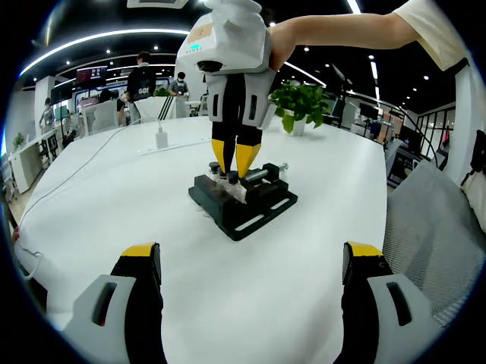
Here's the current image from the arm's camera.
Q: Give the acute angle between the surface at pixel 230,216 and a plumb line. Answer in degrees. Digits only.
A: 6
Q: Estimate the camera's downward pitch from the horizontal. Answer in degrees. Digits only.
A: 30
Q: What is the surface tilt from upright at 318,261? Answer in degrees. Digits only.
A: 90
